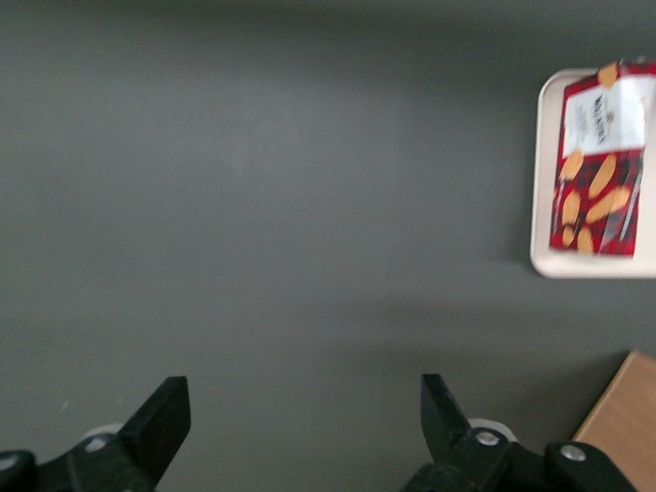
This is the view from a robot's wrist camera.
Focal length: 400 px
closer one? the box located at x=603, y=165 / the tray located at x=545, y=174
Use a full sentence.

Between the tray located at x=545, y=174 and the box located at x=603, y=165, the nearer to the camera turns out to be the box.

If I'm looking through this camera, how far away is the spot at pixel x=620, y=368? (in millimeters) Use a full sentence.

The spot at pixel x=620, y=368 lies at roughly 542 millimeters from the camera.

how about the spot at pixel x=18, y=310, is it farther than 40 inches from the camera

Nope.

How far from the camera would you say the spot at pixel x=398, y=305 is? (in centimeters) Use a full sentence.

The depth of the spot at pixel x=398, y=305 is 55.5 centimeters.

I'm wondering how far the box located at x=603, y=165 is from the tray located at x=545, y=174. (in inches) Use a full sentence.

A straight line from the tray located at x=545, y=174 to the box located at x=603, y=165 would be 3.2 inches long.

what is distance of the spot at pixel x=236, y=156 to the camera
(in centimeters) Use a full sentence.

The spot at pixel x=236, y=156 is at a depth of 53.9 centimeters.

